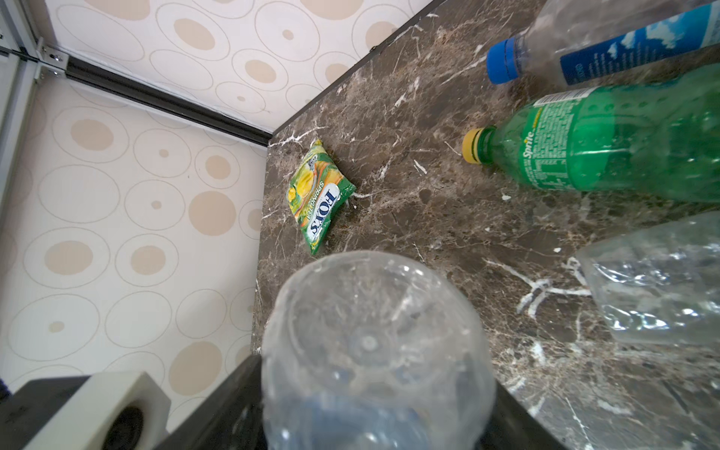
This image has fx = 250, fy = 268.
The green Sprite bottle at (607, 144) is how far from the camera (cm)?
14.0
Guess how far the spot at (66, 208) is from the lens. [cm]
46.2
Which is at less depth: the spot at (532, 390) or the spot at (147, 262)?
spot at (532, 390)
